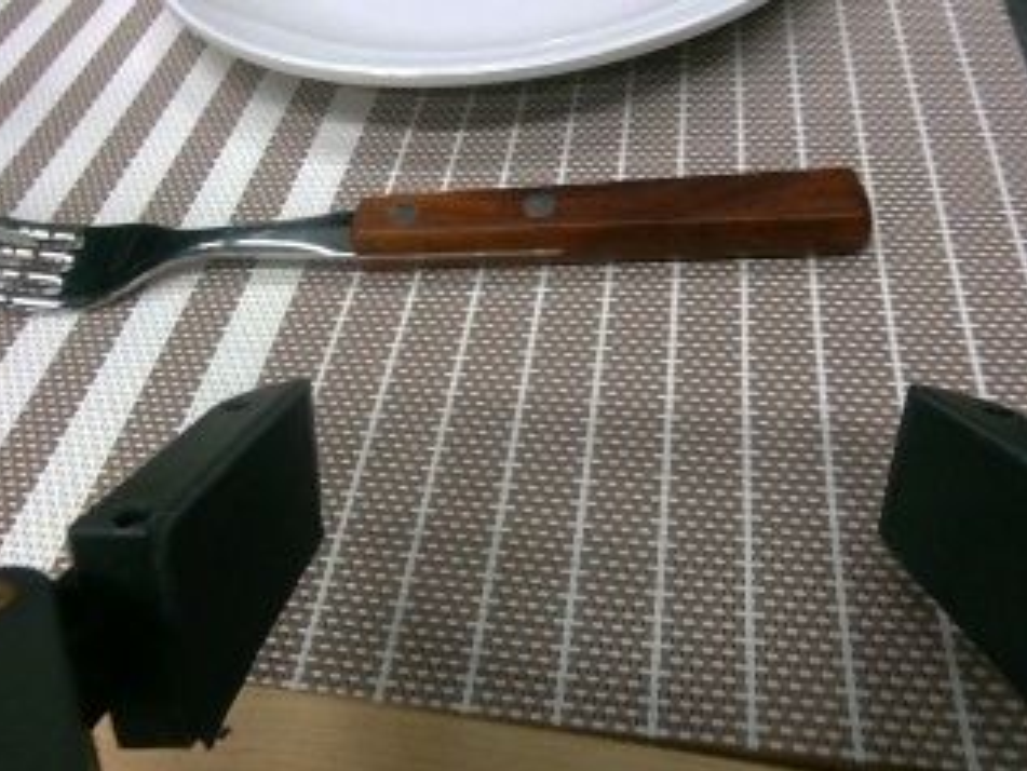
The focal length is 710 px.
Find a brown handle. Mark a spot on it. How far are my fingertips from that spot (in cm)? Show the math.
Where the fingertips would meet: at (585, 429), depth ≈ 11.2 cm
Brown handle: at (756, 215), depth ≈ 13.0 cm
Ahead = object depth - fingertip depth = 13.0 - 11.2 = 1.8 cm
Right of the fingertips ≈ 3.3 cm
Down from the fingertips ≈ -3.9 cm
Straight-line distance = sqrt(ahead^2 + right^2 + down^2) = sqrt(1.8^2 + 3.3^2 + (-3.9)^2) = 5.4 cm
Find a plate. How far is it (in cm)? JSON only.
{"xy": [348, 40], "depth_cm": 17.3}
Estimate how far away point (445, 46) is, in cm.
17.7
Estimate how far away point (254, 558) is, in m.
0.075
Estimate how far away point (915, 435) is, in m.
0.083
